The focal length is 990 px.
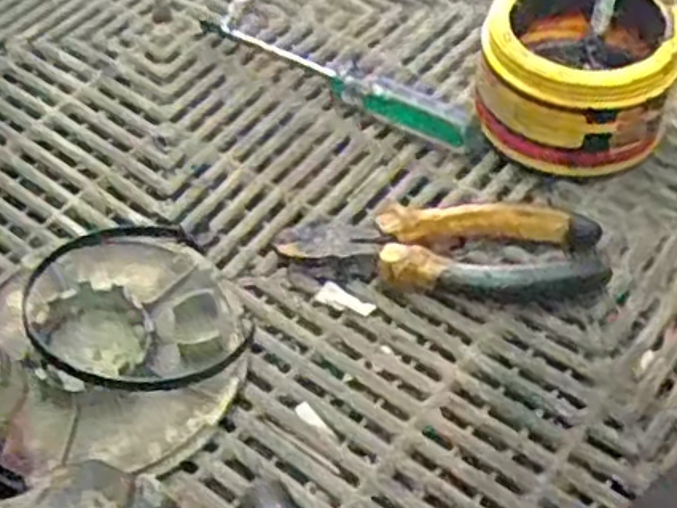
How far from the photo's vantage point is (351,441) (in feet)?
1.47

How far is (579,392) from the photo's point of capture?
458 millimetres

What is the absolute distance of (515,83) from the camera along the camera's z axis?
0.50 m

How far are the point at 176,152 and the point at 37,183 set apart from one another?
0.252 ft

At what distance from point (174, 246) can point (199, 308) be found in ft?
0.14

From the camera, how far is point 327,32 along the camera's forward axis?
61.0cm

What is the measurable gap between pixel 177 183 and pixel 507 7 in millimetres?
199

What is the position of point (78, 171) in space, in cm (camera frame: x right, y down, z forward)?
(-14.2, -4.5, 53.7)

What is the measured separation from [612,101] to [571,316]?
0.11 m

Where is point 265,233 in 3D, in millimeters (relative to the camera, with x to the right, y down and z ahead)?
(-38, -11, 511)

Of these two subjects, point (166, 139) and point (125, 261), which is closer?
point (125, 261)

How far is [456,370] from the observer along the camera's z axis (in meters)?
0.47

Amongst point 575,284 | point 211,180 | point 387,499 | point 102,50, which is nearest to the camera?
point 387,499

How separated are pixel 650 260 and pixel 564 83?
0.324ft

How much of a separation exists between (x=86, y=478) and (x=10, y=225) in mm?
226

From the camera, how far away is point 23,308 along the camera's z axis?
46.9 centimetres

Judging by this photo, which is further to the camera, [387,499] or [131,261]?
[131,261]

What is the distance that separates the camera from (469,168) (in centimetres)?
54.6

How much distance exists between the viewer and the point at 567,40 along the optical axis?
587mm

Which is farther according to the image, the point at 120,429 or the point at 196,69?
the point at 196,69

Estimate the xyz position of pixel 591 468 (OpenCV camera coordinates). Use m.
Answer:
(0.109, 0.092, 0.433)

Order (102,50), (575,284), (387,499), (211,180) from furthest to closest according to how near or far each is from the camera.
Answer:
(102,50) > (211,180) > (575,284) > (387,499)

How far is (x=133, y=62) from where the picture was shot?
583mm
